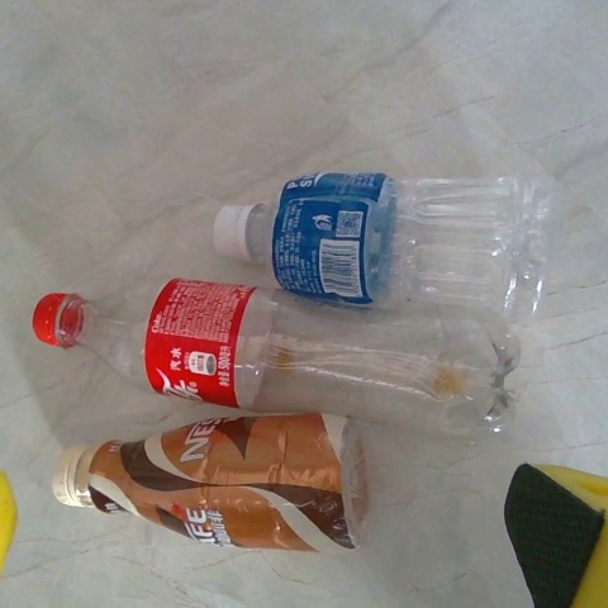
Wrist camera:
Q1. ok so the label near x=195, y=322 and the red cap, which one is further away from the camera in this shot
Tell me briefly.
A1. the red cap

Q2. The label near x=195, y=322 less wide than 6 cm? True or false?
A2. true

